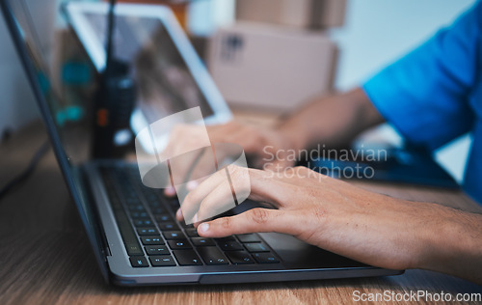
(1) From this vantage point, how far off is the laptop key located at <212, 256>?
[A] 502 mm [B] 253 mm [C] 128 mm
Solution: A
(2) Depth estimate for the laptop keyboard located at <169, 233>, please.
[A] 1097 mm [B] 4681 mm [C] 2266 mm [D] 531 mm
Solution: D
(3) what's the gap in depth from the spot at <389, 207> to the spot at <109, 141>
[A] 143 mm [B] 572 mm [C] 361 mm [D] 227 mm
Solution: D
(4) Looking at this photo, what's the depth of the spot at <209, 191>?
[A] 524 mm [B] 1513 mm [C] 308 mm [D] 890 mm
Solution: A
